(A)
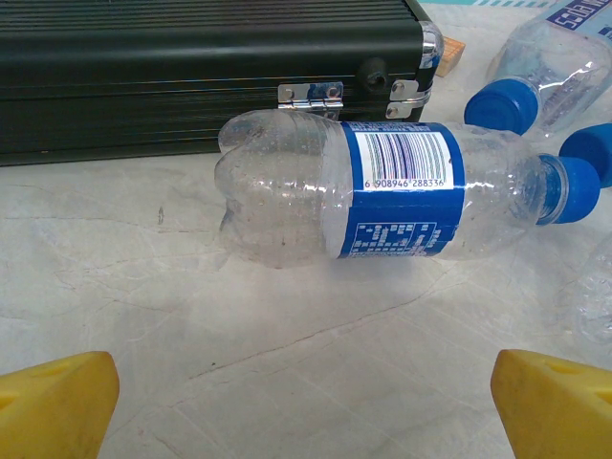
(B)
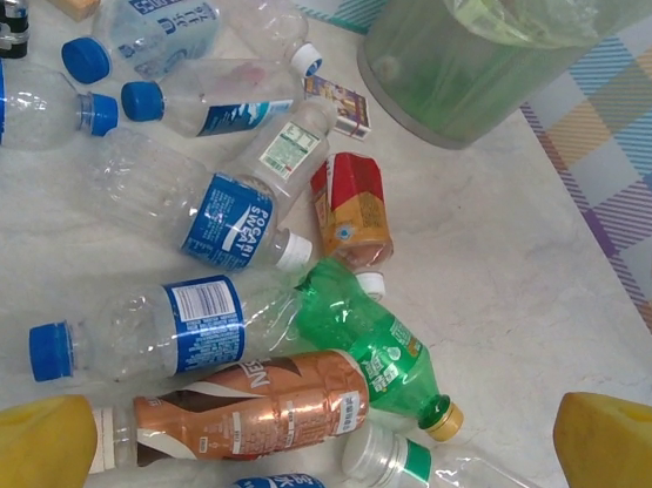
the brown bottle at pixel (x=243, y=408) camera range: 25.4 cm
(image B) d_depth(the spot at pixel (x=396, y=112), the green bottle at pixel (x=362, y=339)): 26.4 cm
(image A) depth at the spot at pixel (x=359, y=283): 16.5 cm
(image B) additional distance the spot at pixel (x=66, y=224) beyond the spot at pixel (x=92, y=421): 22.0 cm
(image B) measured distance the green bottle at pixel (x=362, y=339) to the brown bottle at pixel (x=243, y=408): 10.1 cm
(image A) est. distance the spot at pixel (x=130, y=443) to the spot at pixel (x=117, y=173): 13.2 cm
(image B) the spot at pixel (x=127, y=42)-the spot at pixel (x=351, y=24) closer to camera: the spot at pixel (x=127, y=42)
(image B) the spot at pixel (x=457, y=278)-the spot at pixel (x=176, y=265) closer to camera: the spot at pixel (x=176, y=265)
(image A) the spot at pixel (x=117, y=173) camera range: 19.8 cm
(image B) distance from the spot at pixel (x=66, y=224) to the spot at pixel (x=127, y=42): 15.7 cm
